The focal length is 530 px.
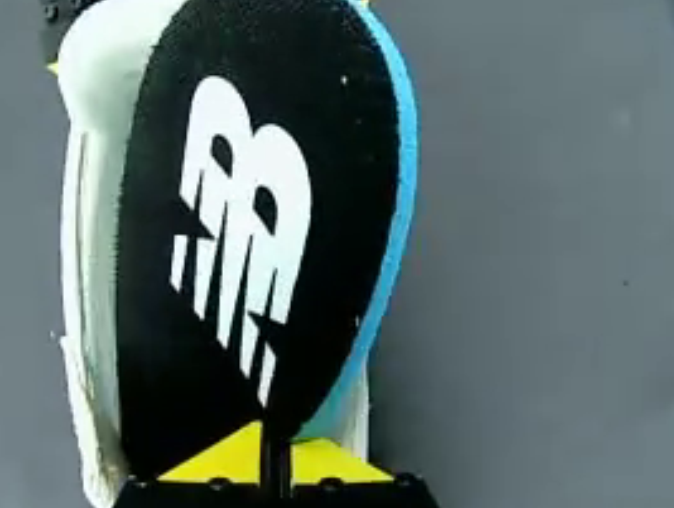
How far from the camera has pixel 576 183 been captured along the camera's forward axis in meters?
0.208

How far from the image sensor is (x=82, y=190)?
0.411 ft

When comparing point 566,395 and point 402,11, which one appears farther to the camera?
point 566,395

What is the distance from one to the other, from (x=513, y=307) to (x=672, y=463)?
0.142 metres

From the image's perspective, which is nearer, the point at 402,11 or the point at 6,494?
the point at 402,11

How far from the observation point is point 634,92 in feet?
0.665

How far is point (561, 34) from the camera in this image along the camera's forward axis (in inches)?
7.84

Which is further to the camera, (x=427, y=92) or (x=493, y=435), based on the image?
(x=493, y=435)

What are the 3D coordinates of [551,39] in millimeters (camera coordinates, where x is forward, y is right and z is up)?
(199, 93, 89)

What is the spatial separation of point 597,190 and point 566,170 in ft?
0.057

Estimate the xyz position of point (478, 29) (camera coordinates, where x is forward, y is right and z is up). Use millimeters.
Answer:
(199, 60, 91)

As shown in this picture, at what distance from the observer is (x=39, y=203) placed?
206mm

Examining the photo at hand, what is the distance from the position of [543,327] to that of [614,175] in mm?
72

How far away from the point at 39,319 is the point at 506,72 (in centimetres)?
23.0

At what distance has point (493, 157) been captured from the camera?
206 millimetres

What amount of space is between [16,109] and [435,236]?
0.626 feet

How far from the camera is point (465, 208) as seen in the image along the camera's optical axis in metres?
0.209

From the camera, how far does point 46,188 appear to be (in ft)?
0.672

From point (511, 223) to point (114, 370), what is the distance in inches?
6.23

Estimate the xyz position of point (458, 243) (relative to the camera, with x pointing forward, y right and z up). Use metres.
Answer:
(0.211, 0.049, 0.004)

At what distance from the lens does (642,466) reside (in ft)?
0.748
